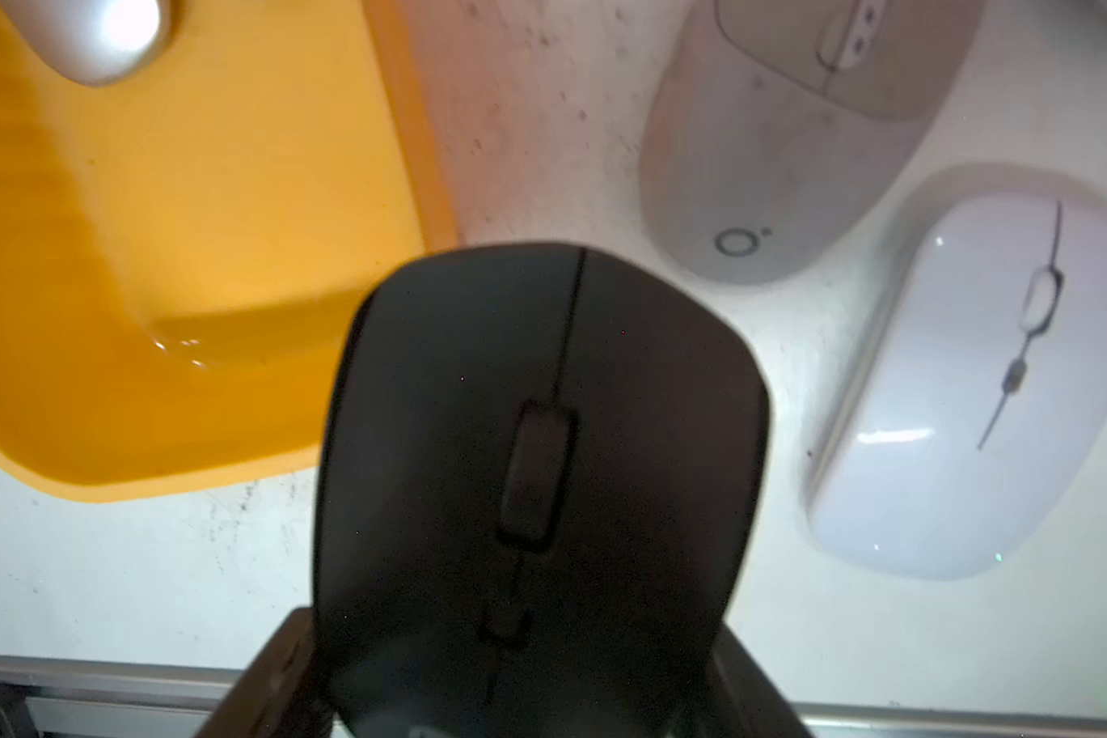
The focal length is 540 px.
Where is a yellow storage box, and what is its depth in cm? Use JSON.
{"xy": [125, 251], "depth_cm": 20.8}
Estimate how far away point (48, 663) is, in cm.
29.2
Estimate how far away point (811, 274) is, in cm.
17.1
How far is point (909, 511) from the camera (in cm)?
16.8
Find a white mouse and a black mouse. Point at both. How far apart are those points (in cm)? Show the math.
White mouse: at (977, 405), depth ~ 15.3 cm
Black mouse: at (470, 500), depth ~ 7.5 cm
Difference across the image ~ 13.6 cm
Depth difference = 15.3 - 7.5 = 7.8 cm
Distance = sqrt(difference across the image**2 + depth difference**2) = sqrt(13.6**2 + 7.8**2) = 15.7 cm
